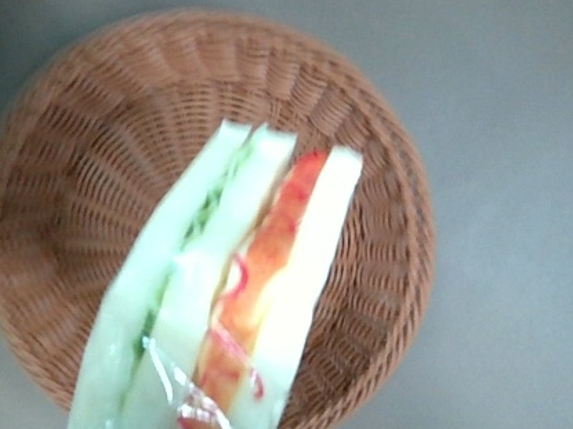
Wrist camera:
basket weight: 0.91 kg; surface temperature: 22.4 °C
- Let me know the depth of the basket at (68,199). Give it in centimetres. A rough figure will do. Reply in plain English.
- I'd estimate 38 centimetres.
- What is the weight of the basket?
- The basket weighs 0.91 kg.
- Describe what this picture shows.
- A plastic-wrapped sandwich with green and orange-red fillings is seen above a round brown woven basket on a plain grey surface.
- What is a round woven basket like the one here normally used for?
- It is normally used for holding or serving things such as bread or fruit.
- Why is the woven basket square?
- It isn't square; it's round.
